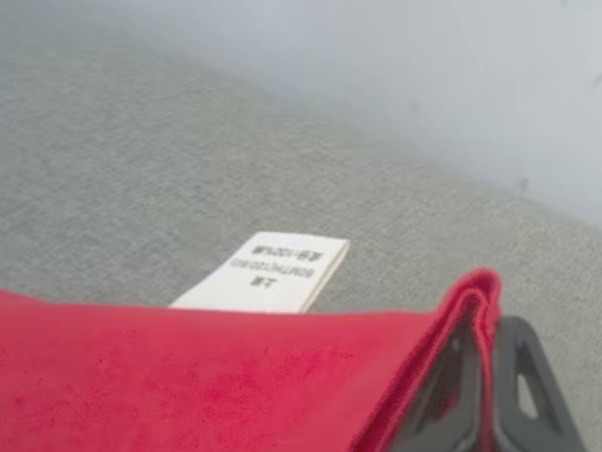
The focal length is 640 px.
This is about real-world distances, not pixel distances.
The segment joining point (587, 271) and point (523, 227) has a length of 26 mm.
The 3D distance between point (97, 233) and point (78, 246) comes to 6 mm.
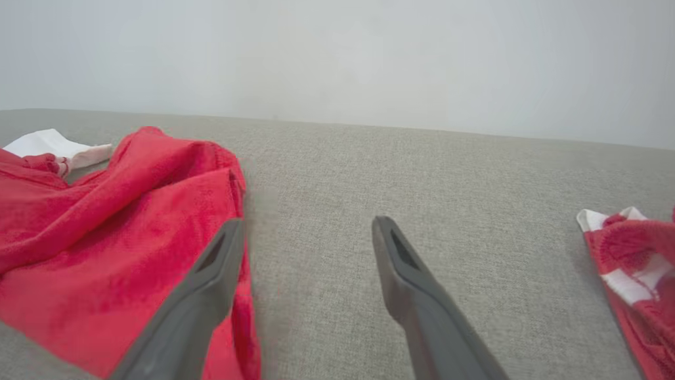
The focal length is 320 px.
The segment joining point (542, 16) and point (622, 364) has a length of 392 mm.
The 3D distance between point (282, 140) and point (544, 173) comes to 223 mm.
